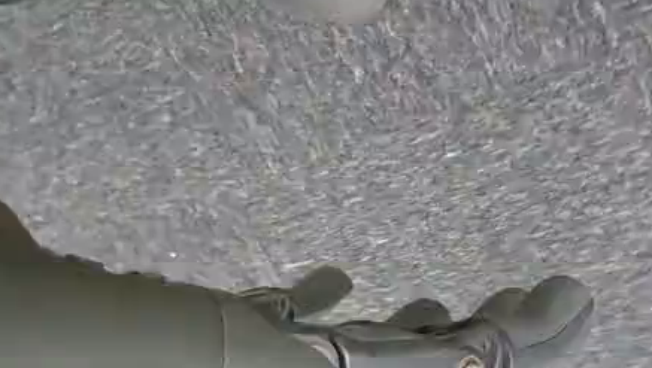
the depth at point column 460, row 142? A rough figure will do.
76 centimetres
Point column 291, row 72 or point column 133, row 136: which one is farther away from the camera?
Point column 133, row 136
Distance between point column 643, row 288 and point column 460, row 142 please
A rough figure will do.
28 centimetres
